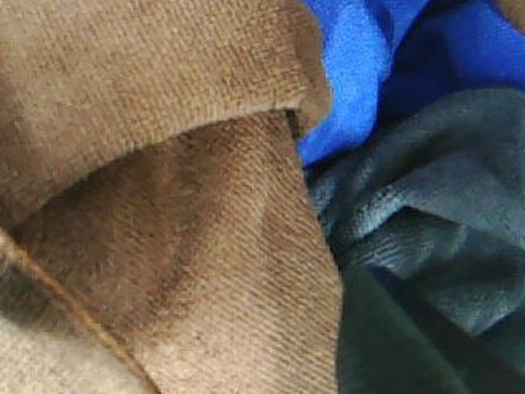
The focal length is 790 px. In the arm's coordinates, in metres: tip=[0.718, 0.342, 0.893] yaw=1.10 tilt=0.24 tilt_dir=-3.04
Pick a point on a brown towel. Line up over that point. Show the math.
Brown towel: at (88, 171)
Going straight down, the gripper lands at: (183, 250)
Error right in the image ≈ -0.017 m
Error up in the image ≈ 0.017 m
Image right, in the arm's axes = (cos(yaw), sin(yaw)) = (cos(1.10), sin(1.10)) = (0.454, 0.891)
Image up, in the arm's axes = (-sin(yaw), cos(yaw)) = (-0.891, 0.454)
Move = error right × image right + error up × image up = -0.017 × (0.454, 0.891) + 0.017 × (-0.891, 0.454) = (-0.023, -0.007) m
New position = tip + move = (0.718, 0.342) + (-0.023, -0.007) = (0.695, 0.335) m
Length of the move = √((-0.023)² + (-0.007)²) = 0.024 m
Lined up to begin with (within 0.02 m)? 0.024 ≥ 0.02, so no
